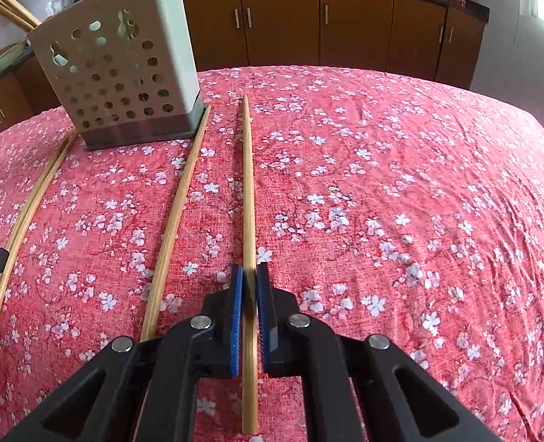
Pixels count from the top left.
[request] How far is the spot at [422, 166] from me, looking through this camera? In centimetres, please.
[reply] 18 cm
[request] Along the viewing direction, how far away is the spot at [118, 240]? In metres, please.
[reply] 0.14 m
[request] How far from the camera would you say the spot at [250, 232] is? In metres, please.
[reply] 0.14 m
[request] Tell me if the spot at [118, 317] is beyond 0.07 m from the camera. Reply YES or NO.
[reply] YES
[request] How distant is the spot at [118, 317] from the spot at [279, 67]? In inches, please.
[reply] 13 in
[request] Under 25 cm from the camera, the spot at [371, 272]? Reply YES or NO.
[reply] YES
